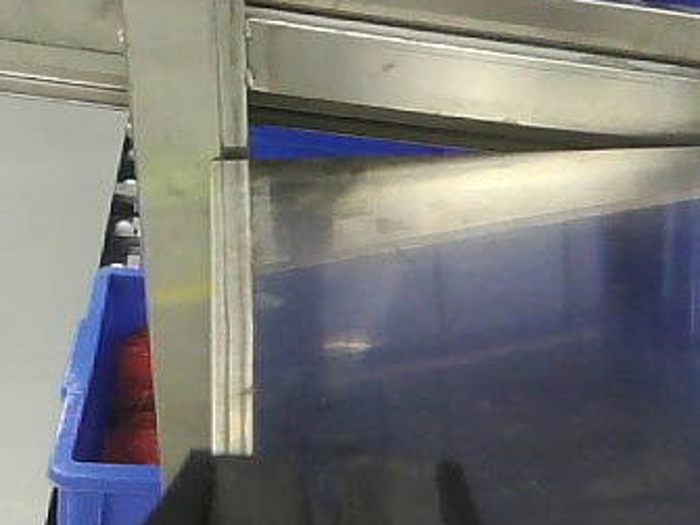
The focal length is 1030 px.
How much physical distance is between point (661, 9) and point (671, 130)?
6.9cm

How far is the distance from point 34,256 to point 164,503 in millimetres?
1869

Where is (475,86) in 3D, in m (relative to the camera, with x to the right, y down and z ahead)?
(0.069, -0.097, 0.580)

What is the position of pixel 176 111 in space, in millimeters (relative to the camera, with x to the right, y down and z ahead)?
(-92, -80, 545)

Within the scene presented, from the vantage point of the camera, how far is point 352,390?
35.1cm

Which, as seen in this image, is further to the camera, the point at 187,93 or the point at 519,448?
the point at 187,93

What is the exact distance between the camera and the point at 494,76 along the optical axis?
579 mm

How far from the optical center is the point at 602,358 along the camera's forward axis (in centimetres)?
38.7

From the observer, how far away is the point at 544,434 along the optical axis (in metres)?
0.336

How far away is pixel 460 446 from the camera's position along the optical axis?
0.331m

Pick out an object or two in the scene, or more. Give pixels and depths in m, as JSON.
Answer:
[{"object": "upright steel post", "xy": [184, 97], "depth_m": 0.542}]

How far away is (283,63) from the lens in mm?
555

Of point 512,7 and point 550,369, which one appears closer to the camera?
point 550,369

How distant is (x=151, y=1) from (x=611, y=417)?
12.27 inches

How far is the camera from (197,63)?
536 millimetres

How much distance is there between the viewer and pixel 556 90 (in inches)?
23.20

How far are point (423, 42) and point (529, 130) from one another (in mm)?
84

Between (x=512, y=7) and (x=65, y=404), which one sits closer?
(x=512, y=7)
